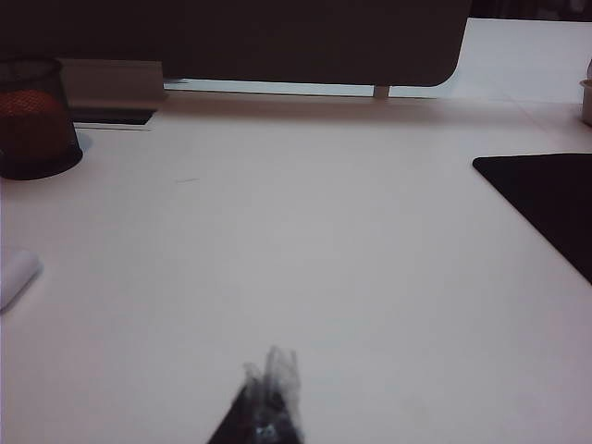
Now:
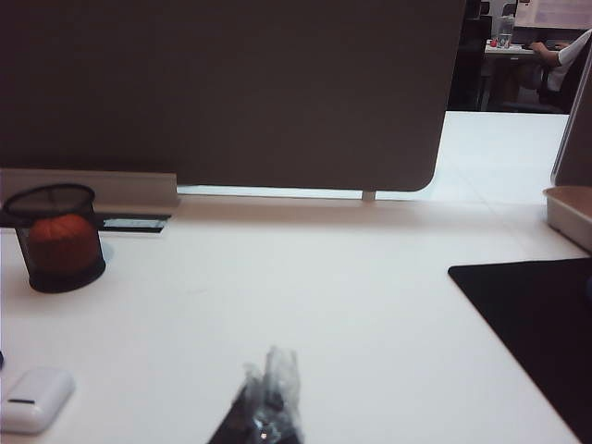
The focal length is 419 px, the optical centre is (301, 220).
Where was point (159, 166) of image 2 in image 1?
[142, 54]
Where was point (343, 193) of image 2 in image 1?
[353, 90]
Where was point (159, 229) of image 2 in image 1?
[144, 122]
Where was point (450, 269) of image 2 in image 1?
[474, 161]
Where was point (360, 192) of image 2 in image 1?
[371, 88]
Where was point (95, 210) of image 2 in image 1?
[70, 104]
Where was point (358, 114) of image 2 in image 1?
out of view
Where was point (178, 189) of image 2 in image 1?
[165, 84]
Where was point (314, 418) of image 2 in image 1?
[319, 303]
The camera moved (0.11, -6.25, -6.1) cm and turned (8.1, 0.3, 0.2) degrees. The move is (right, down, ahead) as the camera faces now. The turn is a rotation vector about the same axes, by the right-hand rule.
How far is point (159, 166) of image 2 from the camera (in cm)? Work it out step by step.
In image 1: (142, 54)
Lens distortion: small
Corrected for the turn = (142, 54) rotated by (-8.1, -0.3, -0.2) degrees = (146, 120)
Parallax in y = 120 - 166 = -46 px
Pixels from centre = 120 - 220 = -100 px
Depth = (focal length * move down - pixels from centre * move ahead) / parallax = (419 * (-6.25) - (-100) * (-6.1)) / (-46) = (-2618.75 - 610) / (-46) = -3228.75 / (-46) = 70.2 cm
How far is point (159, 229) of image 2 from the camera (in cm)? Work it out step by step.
In image 1: (144, 122)
Lens distortion: small
Corrected for the turn = (144, 122) rotated by (-8.1, -0.3, -0.2) degrees = (145, 183)
Parallax in y = 183 - 229 = -46 px
Pixels from centre = 183 - 220 = -37 px
Depth = (focal length * move down - pixels from centre * move ahead) / parallax = (419 * (-6.25) - (-37) * (-6.1)) / (-46) = (-2618.75 - 225.7) / (-46) = -2844.45 / (-46) = 61.8 cm
